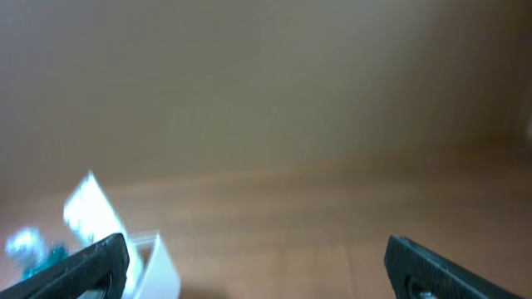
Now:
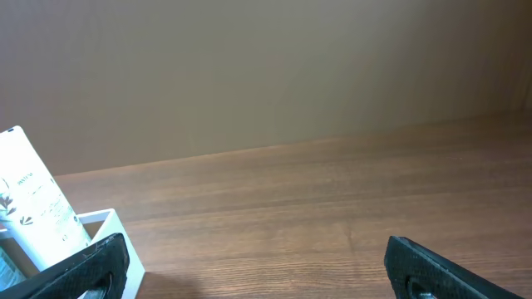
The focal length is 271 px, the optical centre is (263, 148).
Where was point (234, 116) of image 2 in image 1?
[250, 141]
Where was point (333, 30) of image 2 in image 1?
[339, 69]
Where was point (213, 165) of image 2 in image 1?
[231, 185]
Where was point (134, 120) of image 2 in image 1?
[161, 143]
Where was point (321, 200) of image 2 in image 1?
[326, 223]
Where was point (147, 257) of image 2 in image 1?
[183, 270]
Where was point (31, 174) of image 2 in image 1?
[104, 214]
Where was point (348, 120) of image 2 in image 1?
[352, 145]
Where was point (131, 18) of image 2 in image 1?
[162, 58]
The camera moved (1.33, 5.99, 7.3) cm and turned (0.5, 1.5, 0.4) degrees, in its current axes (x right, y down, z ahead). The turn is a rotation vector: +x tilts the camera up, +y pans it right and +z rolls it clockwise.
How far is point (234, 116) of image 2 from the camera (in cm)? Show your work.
In image 1: (250, 141)
Lens distortion: small
Without the rotation = (250, 141) rotated by (-0.5, -1.5, -0.4) degrees = (243, 143)
Shift in y = 143 − 116 = 27 px
Pixels from centre = 143 − 148 = -5 px
Depth = (focal length × move down − pixels from centre × move ahead) ÷ shift = (271 × 5.99 − (-5) × 7.3) ÷ 27 = (1623.29 − (-36.5)) ÷ 27 = 1659.79 ÷ 27 = 61.5 cm
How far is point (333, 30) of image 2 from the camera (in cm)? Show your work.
In image 1: (339, 69)
Lens distortion: small
Without the rotation = (339, 69) rotated by (-0.5, -1.5, -0.4) degrees = (331, 72)
Shift in y = 72 − 30 = 42 px
Pixels from centre = 72 − 148 = -76 px
Depth = (focal length × move down − pixels from centre × move ahead) ÷ shift = (271 × 5.99 − (-76) × 7.3) ÷ 42 = (1623.29 − (-554.8)) ÷ 42 = 2178.09 ÷ 42 = 51.9 cm
